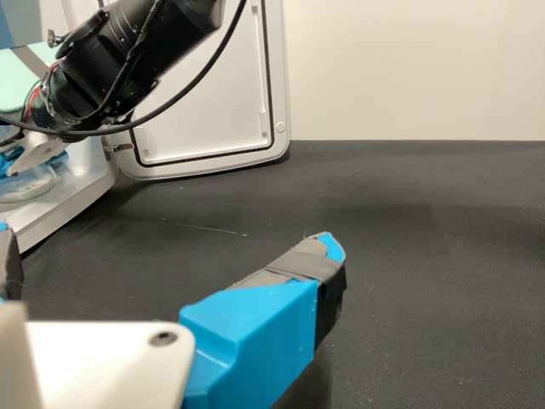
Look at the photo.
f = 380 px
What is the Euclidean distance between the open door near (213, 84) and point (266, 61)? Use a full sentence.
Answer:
distance from the open door near (213, 84) to point (266, 61) is roughly 85 mm
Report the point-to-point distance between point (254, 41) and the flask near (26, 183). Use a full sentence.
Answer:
The direct distance between point (254, 41) and the flask near (26, 183) works out to 377 mm.
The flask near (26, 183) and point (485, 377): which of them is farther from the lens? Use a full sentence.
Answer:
Between the flask near (26, 183) and point (485, 377), the more distant from the lens is the flask near (26, 183).
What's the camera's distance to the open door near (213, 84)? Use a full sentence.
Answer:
Measured from the camera, the open door near (213, 84) is 570 mm away.
